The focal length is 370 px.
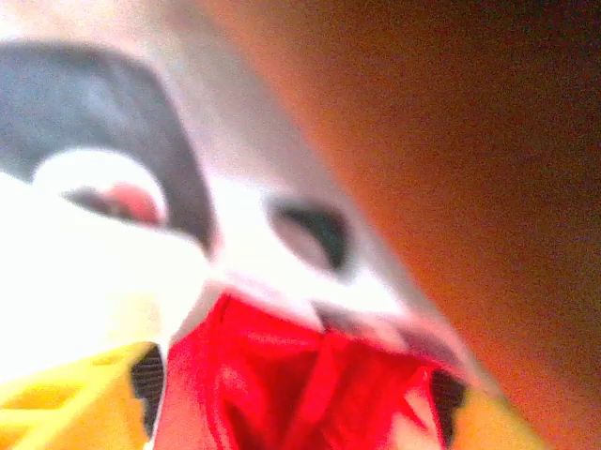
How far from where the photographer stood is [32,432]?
5.7 cm

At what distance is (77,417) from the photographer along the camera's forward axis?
0.059 metres

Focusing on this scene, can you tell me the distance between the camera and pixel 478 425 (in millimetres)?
69

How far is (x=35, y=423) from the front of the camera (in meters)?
0.059

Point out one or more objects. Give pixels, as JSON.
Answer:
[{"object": "red t-shirt", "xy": [310, 394]}]

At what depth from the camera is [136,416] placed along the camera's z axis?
0.079 meters

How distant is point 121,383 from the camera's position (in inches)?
2.85

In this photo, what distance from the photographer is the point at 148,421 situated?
85 millimetres

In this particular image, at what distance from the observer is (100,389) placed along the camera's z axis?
6.7 cm
